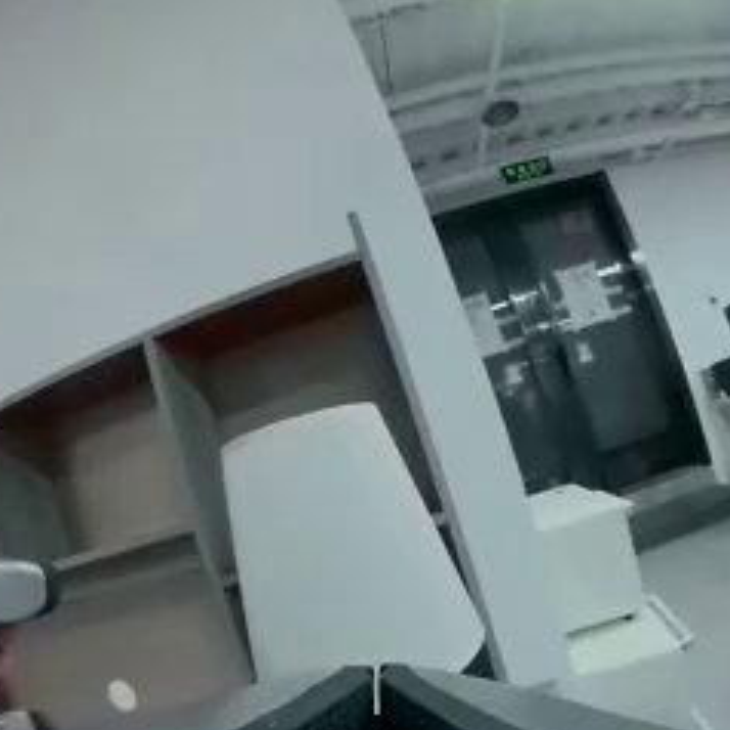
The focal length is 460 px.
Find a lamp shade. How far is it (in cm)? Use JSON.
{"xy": [345, 559], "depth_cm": 25.7}
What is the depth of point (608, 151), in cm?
277.1
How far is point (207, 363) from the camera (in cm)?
60.4
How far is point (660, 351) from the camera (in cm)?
306.1
